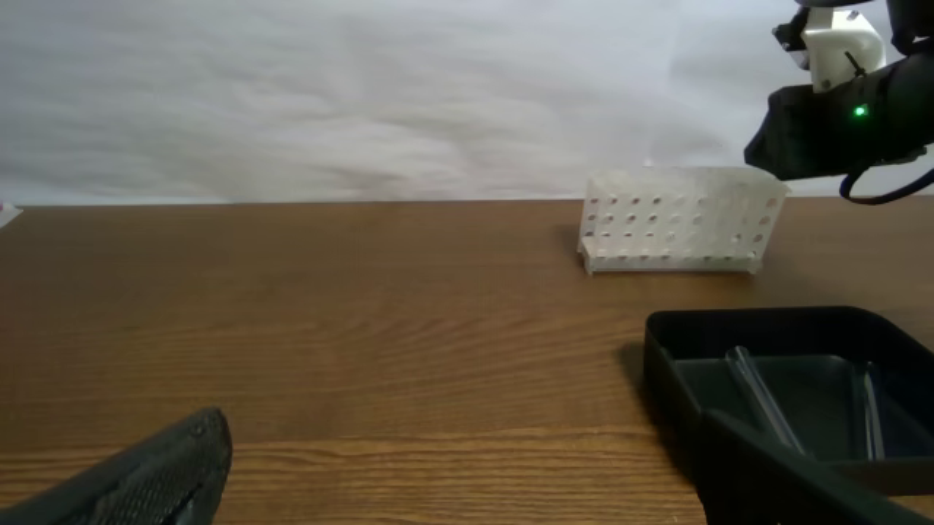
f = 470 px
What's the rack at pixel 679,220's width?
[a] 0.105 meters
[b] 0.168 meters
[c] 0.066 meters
[a]
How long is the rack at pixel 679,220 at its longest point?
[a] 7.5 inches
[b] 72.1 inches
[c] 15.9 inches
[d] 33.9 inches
[a]
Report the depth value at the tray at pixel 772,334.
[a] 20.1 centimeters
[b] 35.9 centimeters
[b]
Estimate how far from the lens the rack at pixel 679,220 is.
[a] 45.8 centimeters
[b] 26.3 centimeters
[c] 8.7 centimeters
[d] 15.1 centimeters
[a]
